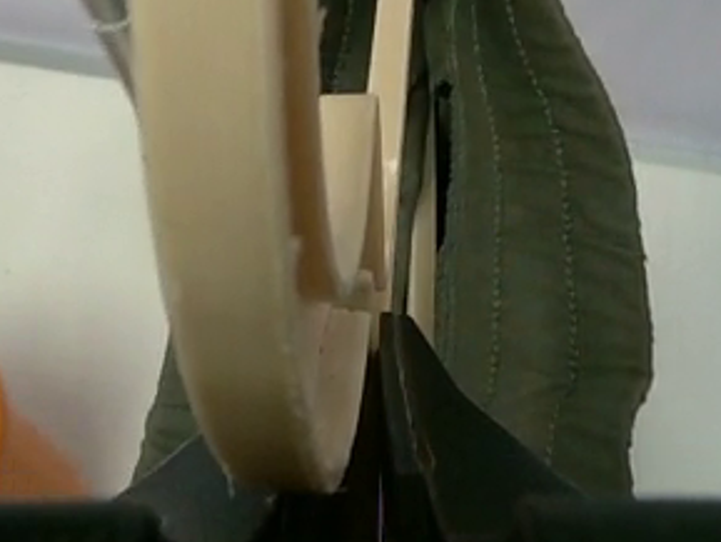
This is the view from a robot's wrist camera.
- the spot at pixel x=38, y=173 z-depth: 30.5 in
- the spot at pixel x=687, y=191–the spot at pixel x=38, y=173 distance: 19.5 in
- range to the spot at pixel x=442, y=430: 3.8 in
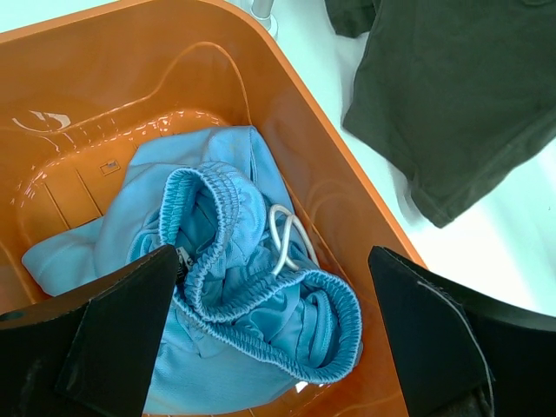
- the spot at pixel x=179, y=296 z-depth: 10.0 in
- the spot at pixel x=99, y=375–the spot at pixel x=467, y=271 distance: 18.2 in
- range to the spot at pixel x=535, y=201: 19.6 in
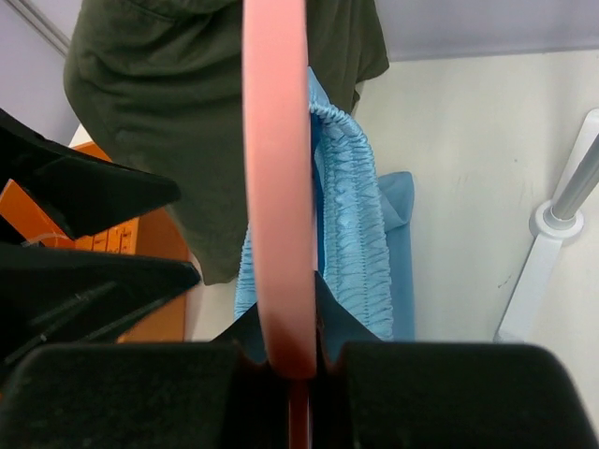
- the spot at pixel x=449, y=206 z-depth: 21.6 in
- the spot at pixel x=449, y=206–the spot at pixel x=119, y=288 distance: 19.5 in
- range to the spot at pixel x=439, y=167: 22.7 in
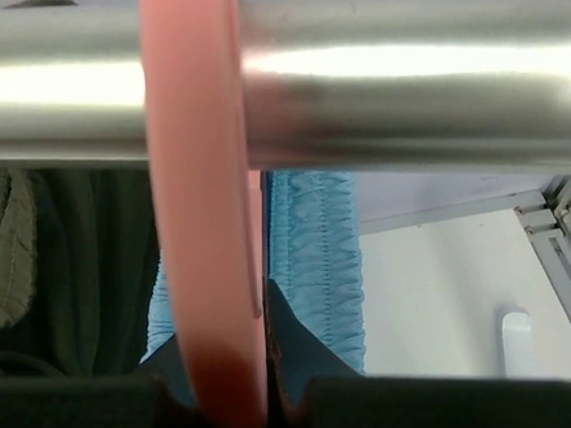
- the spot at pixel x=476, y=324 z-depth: 22.7 in
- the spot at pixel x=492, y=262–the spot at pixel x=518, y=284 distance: 1.5 in
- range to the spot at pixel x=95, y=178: 11.6 in
